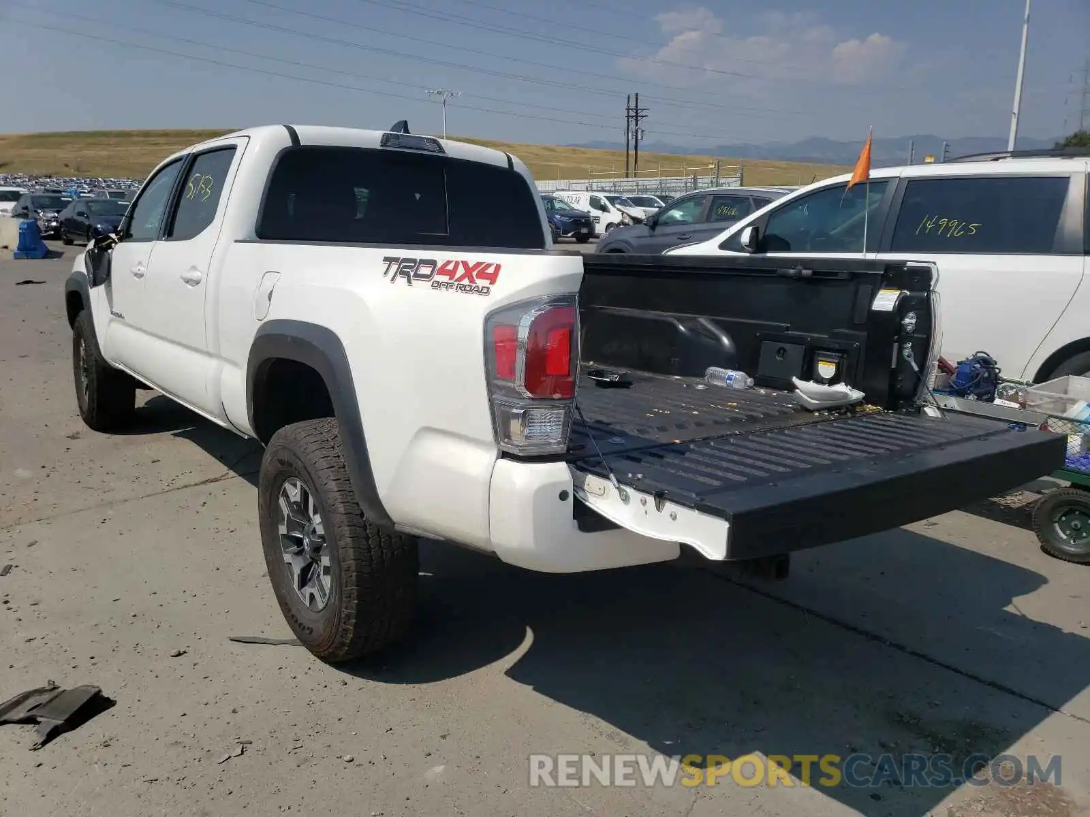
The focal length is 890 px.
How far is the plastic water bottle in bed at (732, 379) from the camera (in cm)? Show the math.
Opposite edges: (704, 374), (754, 383)
Actual size ≈ 23.1 cm
Size in the image = √((754 - 704)² + (383 - 374)²) = 51 px
Depth = focal length × actual size / size in the image = 890 × 23.1 / 51 = 403.1 cm
